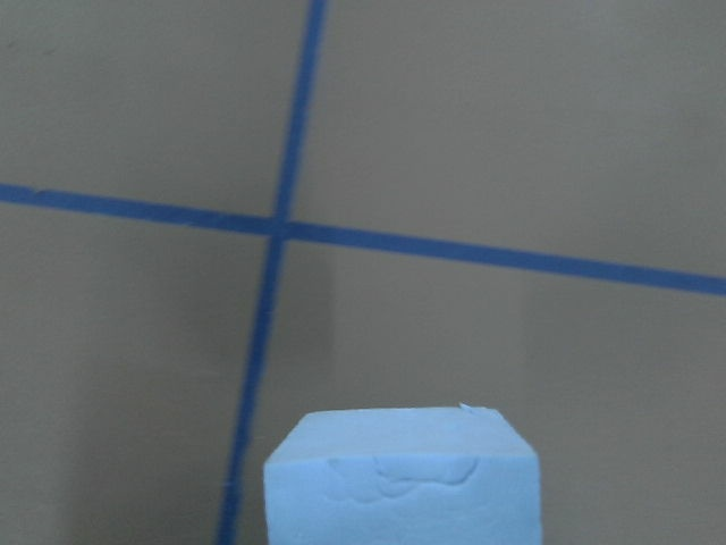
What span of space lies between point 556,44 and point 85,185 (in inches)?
10.65

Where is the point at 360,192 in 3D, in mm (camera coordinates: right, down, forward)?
(-2, -45, 288)

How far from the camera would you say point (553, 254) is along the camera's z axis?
0.29m

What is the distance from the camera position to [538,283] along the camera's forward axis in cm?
28.6

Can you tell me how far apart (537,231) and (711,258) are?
97mm

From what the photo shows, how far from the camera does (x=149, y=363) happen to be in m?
0.28

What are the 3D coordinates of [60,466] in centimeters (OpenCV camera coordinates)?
(-16.1, 10.2, 27.9)

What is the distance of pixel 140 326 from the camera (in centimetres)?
28.4

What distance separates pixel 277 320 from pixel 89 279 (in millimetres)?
104

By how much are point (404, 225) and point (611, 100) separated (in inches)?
5.29

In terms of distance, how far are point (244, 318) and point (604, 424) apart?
20.2 cm

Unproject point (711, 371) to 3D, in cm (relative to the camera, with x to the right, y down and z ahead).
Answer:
(18.9, 5.3, 28.4)

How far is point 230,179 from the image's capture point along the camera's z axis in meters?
0.29

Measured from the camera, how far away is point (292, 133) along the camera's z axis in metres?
0.29

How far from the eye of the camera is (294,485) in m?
0.14

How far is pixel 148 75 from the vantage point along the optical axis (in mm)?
290

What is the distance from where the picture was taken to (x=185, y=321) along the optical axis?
28.4 cm

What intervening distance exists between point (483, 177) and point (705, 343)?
5.85 inches
